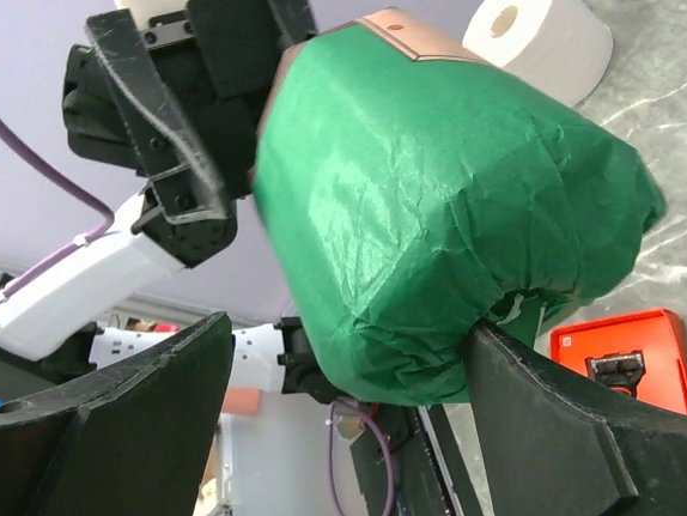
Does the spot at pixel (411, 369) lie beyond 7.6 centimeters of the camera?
Yep
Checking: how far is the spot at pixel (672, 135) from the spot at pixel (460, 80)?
About 35.1 centimeters
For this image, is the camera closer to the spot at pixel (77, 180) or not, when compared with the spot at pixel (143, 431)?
Nope
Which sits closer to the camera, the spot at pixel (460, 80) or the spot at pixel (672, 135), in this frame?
The spot at pixel (460, 80)
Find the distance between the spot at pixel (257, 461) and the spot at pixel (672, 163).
About 76.2 centimeters
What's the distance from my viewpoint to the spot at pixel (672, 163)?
About 37.5 centimeters
